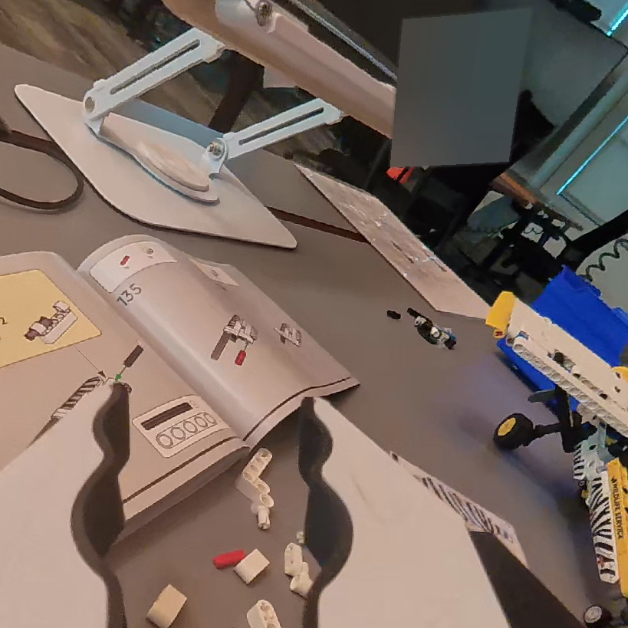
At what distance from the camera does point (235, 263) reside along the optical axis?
48.2 cm

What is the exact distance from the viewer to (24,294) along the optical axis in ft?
0.808

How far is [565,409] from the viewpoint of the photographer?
1.516ft

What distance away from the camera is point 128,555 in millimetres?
198

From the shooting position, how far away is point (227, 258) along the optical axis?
0.481 meters

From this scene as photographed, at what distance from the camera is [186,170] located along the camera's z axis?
54.1 centimetres

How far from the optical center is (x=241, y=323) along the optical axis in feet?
1.088

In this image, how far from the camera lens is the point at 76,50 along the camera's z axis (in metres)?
3.423
